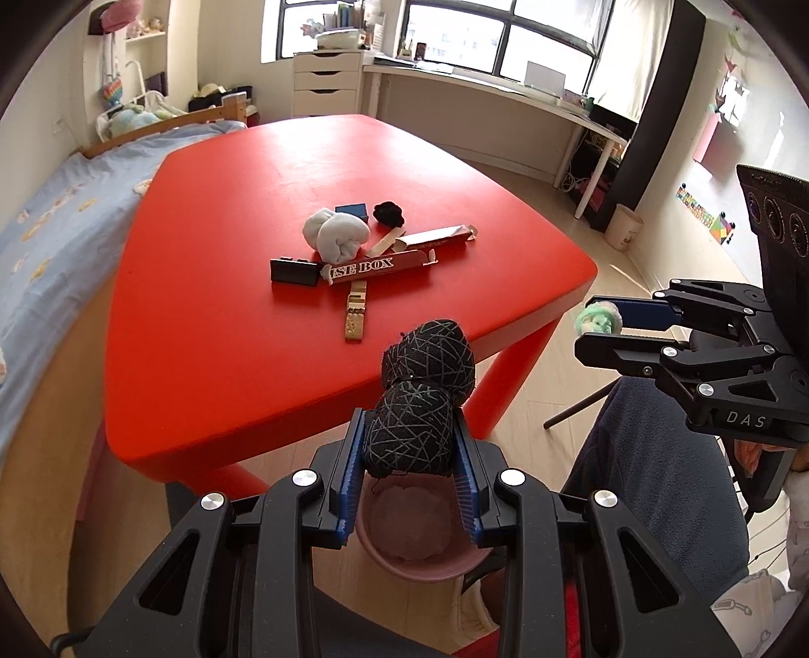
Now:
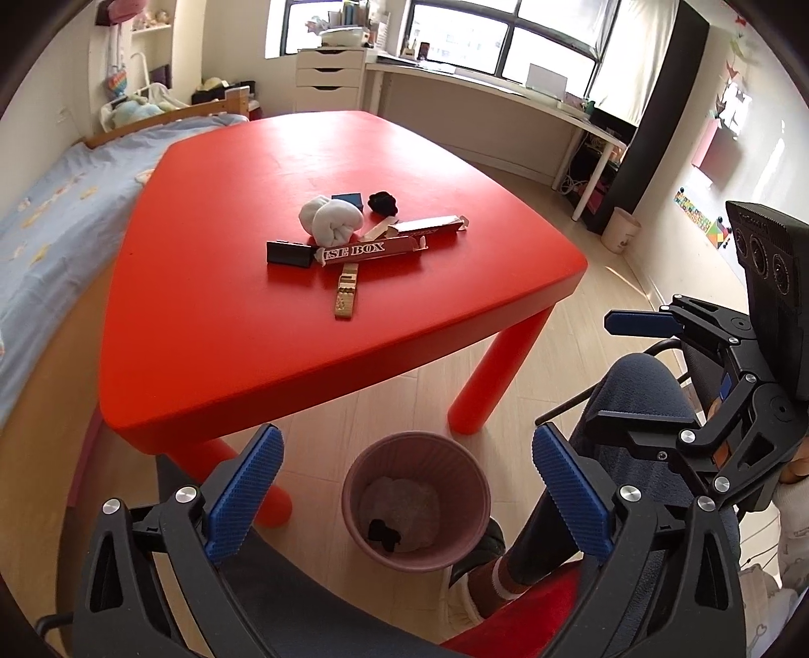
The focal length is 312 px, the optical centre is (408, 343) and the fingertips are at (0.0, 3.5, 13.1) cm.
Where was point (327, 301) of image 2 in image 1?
[336, 322]
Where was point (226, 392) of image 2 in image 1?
[238, 422]
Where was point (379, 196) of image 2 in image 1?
[385, 207]
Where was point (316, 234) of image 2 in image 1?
[321, 250]
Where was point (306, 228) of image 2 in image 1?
[311, 243]
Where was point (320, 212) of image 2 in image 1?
[325, 227]
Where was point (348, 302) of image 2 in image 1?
[358, 324]
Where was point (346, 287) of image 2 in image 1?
[355, 308]
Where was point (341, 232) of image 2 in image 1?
[348, 247]
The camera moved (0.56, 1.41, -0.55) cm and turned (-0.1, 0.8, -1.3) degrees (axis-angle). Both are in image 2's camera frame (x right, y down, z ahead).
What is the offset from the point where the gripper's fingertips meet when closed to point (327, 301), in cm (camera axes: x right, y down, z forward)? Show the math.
In image 1: (336, 322)
Lens distortion: small
Without the rotation = (336, 322) rotated by (0.1, -0.8, 1.3) degrees = (332, 320)
Disparity in y = 320 − 301 = 19 px
Pixels from centre = 320 − 343 = -23 px
Depth = (focal length × move down − pixels from centre × move ahead) ÷ disparity = (312 × 1.41 − (-23) × (-0.55)) ÷ 19 = (439.92 − 12.65) ÷ 19 = 427.27 ÷ 19 = 22.5 cm
Right of the camera ≈ -6.0 cm
Down from the camera ≈ -3.1 cm
From the fingertips = (right, down, depth) − fingertips = (-6.0, -3.1, 22.5) − (0.0, 3.5, 13.1) = (-6.0, -6.6, 9.4) cm
If I closed now, would that point be between the fingertips? no
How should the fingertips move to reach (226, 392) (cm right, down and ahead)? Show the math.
In image 1: (238, 422)
Lens distortion: too large to triangulate
Estimated depth ≈ 16.2 cm
Right of the camera ≈ -10.9 cm
Down from the camera ≈ 2.9 cm
From the fingertips = (right, down, depth) − fingertips = (-10.9, 2.9, 16.2) − (0.0, 3.5, 13.1) = (-10.9, -0.6, 3.1) cm
If I closed now, would that point be between the fingertips? no
